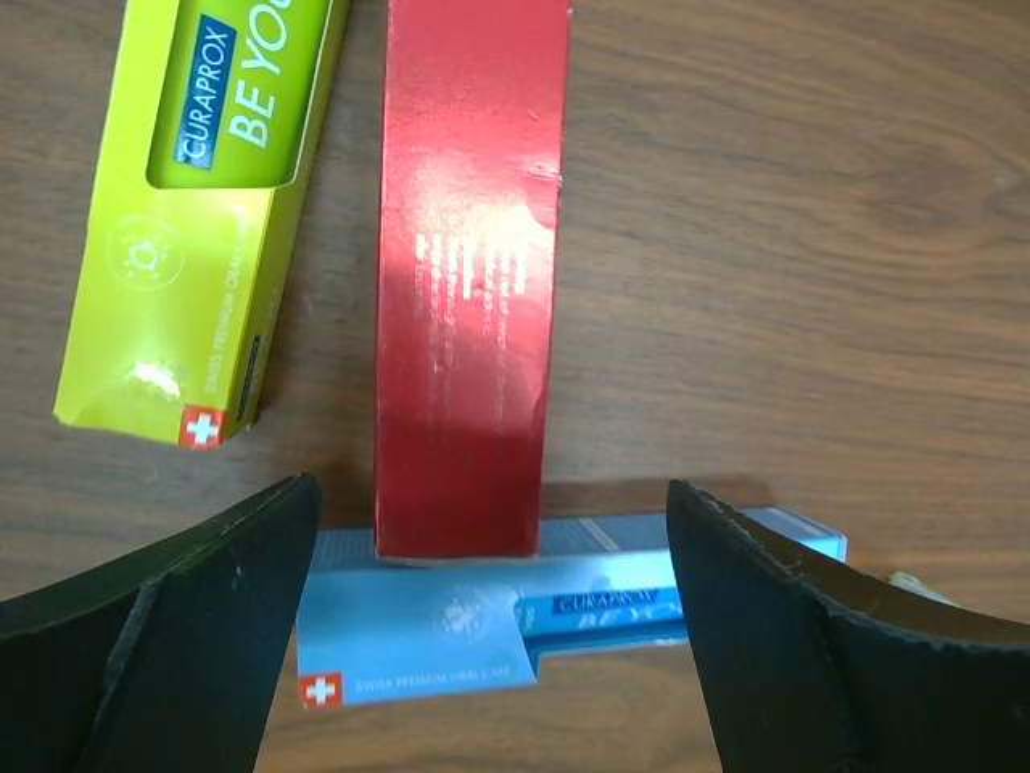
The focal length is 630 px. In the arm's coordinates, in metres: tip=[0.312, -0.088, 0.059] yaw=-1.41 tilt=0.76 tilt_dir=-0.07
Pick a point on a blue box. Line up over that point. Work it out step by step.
Blue box: pixel (388, 632)
Spot straight below the gripper: (490, 495)
Gap right in the image: about -0.024 m
Gap up in the image: about -0.039 m
Image right, in the arm's axes = (cos(yaw), sin(yaw)) = (cos(-1.41), sin(-1.41)) = (0.160, -0.987)
Image up, in the arm's axes = (-sin(yaw), cos(yaw)) = (0.987, 0.160)
Move = gap right * image right + gap up * image up = -0.024 * (0.160, -0.987) + (-0.039) * (0.987, 0.160) = (-0.042, 0.017) m
New position = tip + move = (0.312, -0.088) + (-0.042, 0.017) = (0.270, -0.071) m
Distance to move = sqrt((-0.042)^2 + 0.017^2) = 0.045 m
Lined up before the move (within 0.02 m)? 0.045 >= 0.02, so no
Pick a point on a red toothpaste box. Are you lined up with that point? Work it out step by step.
Red toothpaste box: pixel (473, 111)
Spot straight below the gripper: (490, 495)
Gap right in the image: about -0.003 m
Gap up in the image: about 0.086 m
Image right, in the arm's axes = (cos(yaw), sin(yaw)) = (cos(-1.41), sin(-1.41)) = (0.160, -0.987)
Image up, in the arm's axes = (-sin(yaw), cos(yaw)) = (0.987, 0.160)
Move = gap right * image right + gap up * image up = -0.003 * (0.160, -0.987) + 0.086 * (0.987, 0.160) = (0.084, 0.017) m
New position = tip + move = (0.312, -0.088) + (0.084, 0.017) = (0.396, -0.071) m
Distance to move = sqrt(0.084^2 + 0.017^2) = 0.086 m
Lined up (within 0.02 m)? 0.086 >= 0.02, so no
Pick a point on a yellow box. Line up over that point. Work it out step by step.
Yellow box: pixel (210, 128)
Spot straight below the gripper: (490, 495)
Gap right in the image: about -0.060 m
Gap up in the image: about 0.084 m
Image right, in the arm's axes = (cos(yaw), sin(yaw)) = (cos(-1.41), sin(-1.41)) = (0.160, -0.987)
Image up, in the arm's axes = (-sin(yaw), cos(yaw)) = (0.987, 0.160)
Move = gap right * image right + gap up * image up = -0.060 * (0.160, -0.987) + 0.084 * (0.987, 0.160) = (0.073, 0.073) m
New position = tip + move = (0.312, -0.088) + (0.073, 0.073) = (0.385, -0.015) m
Distance to move = sqrt(0.073^2 + 0.073^2) = 0.103 m
Lined up before the move (within 0.02 m)? 0.103 >= 0.02, so no
